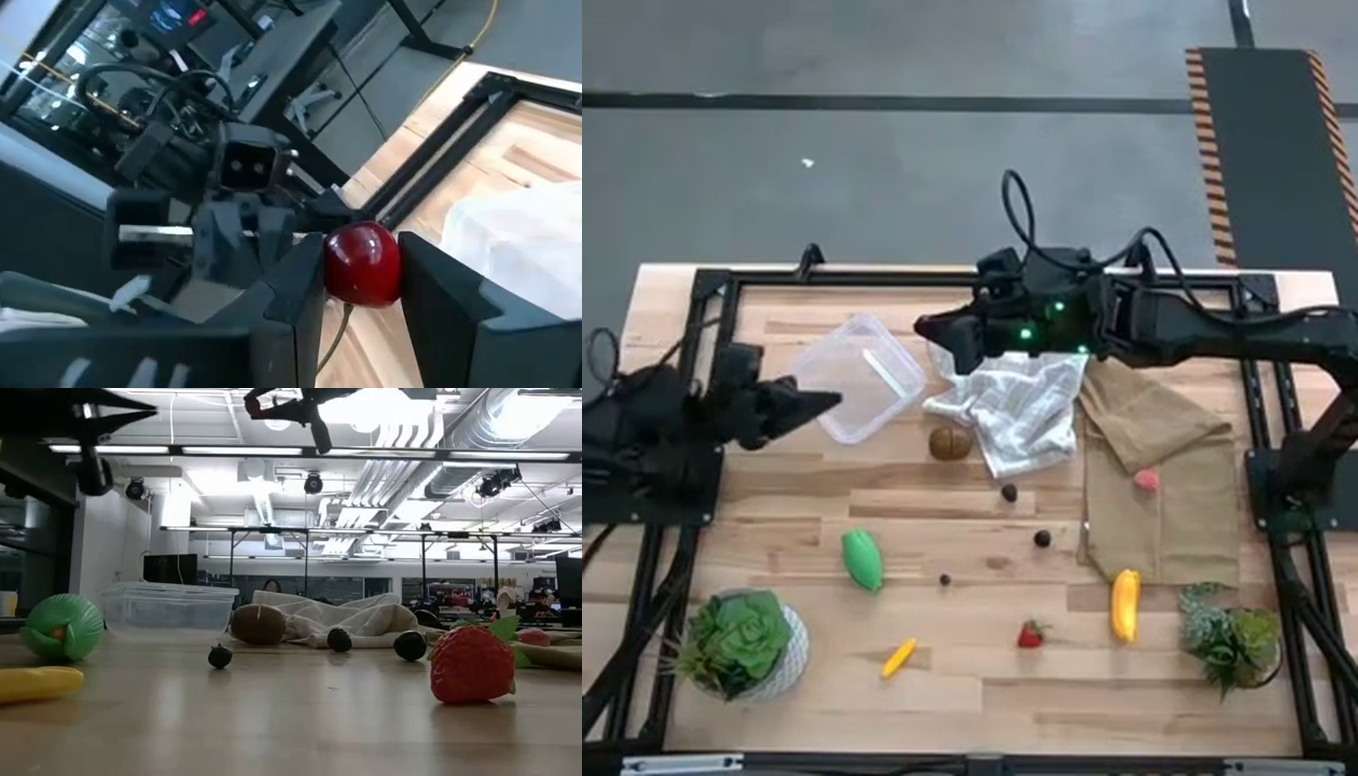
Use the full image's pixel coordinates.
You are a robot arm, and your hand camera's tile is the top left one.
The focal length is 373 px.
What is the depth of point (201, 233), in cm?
23.7
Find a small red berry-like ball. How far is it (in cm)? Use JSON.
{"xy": [359, 263], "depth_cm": 9.7}
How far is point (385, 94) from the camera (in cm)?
258.8
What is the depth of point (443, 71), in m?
2.26
